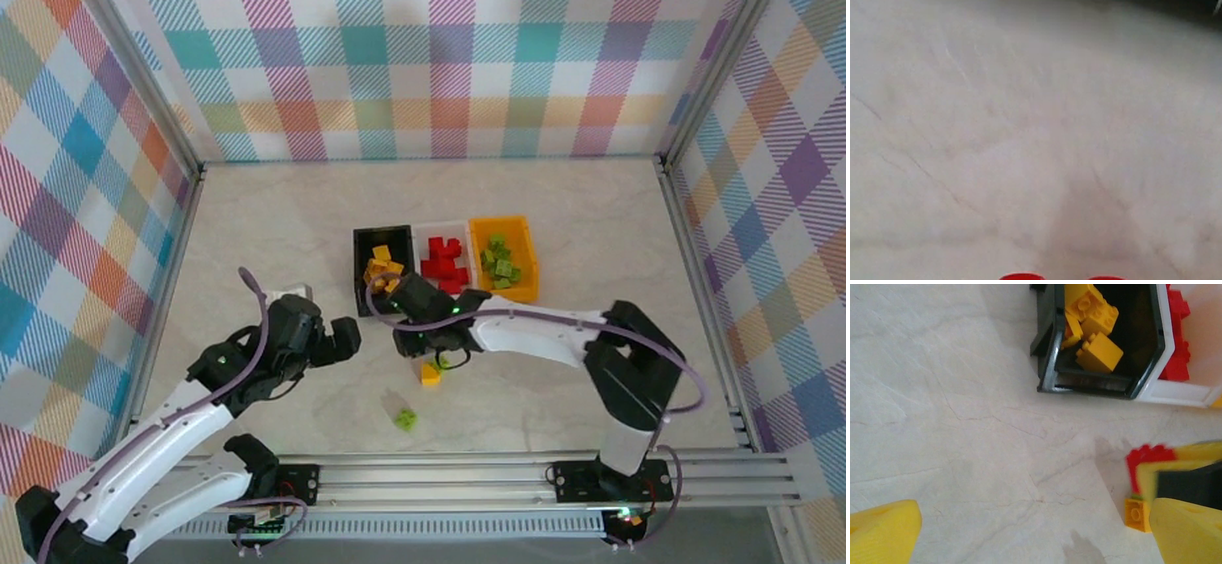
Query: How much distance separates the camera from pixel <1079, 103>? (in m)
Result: 0.150
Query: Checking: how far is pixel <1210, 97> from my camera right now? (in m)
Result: 0.142
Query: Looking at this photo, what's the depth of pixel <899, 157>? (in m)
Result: 0.163
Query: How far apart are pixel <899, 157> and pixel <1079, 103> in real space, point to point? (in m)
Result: 0.060
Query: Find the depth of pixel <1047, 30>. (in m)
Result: 0.155
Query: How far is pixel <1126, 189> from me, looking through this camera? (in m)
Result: 0.145
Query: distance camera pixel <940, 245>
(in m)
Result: 0.157
